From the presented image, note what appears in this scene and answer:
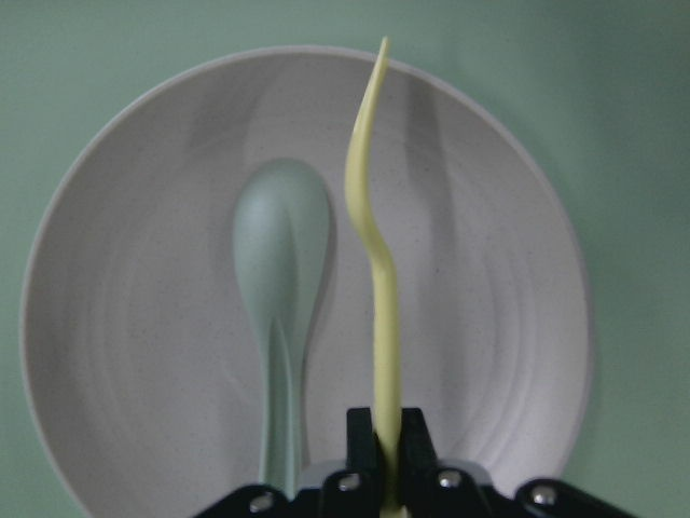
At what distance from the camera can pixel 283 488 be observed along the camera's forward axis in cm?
19.8

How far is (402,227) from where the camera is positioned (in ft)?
0.62

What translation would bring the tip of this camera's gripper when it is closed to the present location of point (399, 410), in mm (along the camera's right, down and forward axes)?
(3, -16, -20)

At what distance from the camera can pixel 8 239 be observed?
0.20 meters

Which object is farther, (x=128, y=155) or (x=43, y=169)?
(x=43, y=169)

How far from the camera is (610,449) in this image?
0.19m

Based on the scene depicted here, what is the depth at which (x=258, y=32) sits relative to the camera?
0.639ft

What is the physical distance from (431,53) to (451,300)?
9.5 centimetres

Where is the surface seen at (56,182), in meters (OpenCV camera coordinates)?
(-0.117, -0.031, 0.202)

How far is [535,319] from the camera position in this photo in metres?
0.18

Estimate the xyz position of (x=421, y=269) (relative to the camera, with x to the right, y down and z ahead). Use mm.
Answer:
(28, 3, 191)

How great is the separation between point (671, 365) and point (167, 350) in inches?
7.68

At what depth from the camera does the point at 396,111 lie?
0.17m

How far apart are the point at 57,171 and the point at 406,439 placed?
17.1 centimetres

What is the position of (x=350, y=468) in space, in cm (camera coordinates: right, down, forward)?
(0.1, 5.1, 12.3)

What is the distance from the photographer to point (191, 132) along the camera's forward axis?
7.07 inches

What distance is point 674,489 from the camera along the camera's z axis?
0.631 feet

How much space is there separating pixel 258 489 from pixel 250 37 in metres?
0.16

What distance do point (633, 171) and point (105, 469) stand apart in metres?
0.23

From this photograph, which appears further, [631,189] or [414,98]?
[631,189]

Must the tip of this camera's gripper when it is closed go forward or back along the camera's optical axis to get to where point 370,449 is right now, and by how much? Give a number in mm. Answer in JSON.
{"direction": "back", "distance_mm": 29}

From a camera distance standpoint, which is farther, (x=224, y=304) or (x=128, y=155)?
(x=224, y=304)

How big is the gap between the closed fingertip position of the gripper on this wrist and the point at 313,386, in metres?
0.04

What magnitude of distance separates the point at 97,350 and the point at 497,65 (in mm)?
188

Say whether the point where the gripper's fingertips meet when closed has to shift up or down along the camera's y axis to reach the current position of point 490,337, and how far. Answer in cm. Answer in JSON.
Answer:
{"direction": "up", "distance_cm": 2.9}
